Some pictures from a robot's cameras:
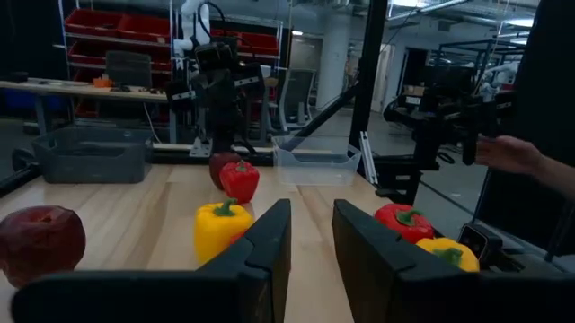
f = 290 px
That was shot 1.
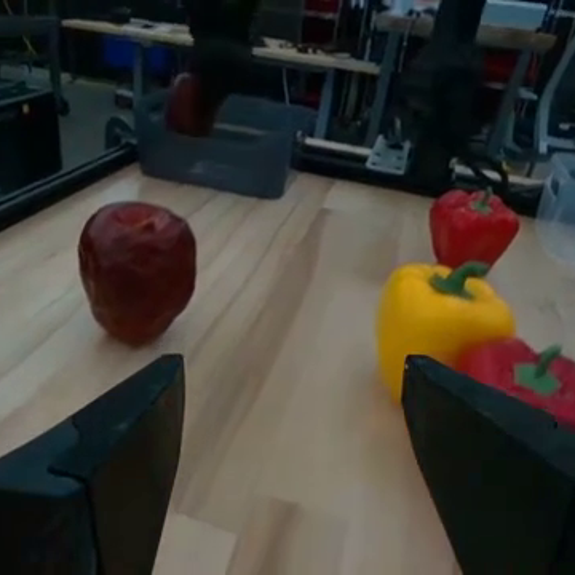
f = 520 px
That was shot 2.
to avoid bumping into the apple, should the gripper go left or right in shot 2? Right.
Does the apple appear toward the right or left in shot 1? Left.
